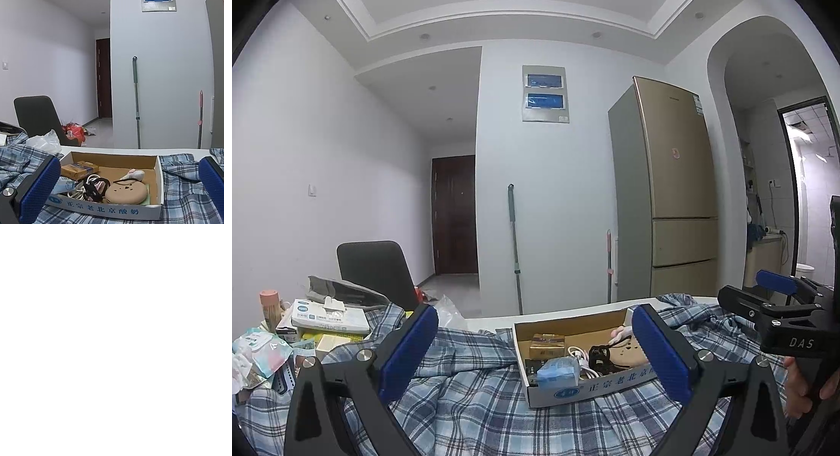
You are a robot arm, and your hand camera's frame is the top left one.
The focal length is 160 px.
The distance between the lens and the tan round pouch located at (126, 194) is twenty-seven centimetres.
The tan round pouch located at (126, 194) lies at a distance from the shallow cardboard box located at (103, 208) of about six centimetres.
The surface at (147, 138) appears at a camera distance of one hundred fifty centimetres.
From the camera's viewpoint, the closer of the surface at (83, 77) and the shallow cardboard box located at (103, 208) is the shallow cardboard box located at (103, 208).
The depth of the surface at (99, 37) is four hundred twenty-one centimetres.
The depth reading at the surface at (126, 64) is one hundred forty-six centimetres.
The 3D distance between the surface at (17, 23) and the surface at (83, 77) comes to two hundred fifteen centimetres.
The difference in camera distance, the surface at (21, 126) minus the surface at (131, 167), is sixty-nine centimetres.
